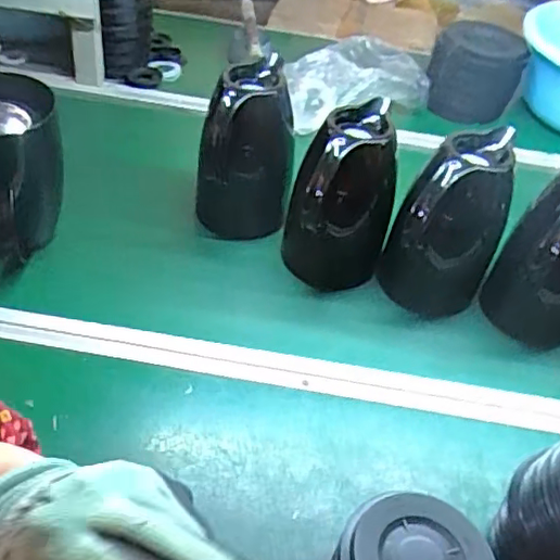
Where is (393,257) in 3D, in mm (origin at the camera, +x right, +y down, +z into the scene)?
(143, -26, 828)

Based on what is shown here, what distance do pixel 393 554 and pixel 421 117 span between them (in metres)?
0.895

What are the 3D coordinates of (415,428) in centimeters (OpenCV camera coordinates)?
(14.5, 16.1, 68.8)

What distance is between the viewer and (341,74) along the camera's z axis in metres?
1.110

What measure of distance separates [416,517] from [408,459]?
0.458 ft

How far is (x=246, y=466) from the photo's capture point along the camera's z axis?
62.2 cm

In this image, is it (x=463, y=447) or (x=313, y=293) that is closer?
(x=463, y=447)

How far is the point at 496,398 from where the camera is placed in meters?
0.715

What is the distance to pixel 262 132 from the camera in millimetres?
826

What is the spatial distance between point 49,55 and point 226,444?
81.6 centimetres

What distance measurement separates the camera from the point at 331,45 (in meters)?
1.237

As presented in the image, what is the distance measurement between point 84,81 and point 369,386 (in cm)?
75.9

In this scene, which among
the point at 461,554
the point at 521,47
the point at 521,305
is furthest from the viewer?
the point at 521,47

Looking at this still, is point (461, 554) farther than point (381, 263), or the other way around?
point (381, 263)

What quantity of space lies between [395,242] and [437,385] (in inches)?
7.58

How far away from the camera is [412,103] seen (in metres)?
1.186

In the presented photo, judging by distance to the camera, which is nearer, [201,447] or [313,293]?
[201,447]

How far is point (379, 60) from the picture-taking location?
1208 mm

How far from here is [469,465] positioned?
66.0 centimetres

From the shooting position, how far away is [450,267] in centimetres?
82.4

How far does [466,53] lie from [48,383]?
0.890 meters

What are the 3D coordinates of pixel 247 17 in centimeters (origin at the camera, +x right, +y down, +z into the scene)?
(-6.3, -48.4, 124.6)

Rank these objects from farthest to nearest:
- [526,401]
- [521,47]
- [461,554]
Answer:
[521,47], [526,401], [461,554]
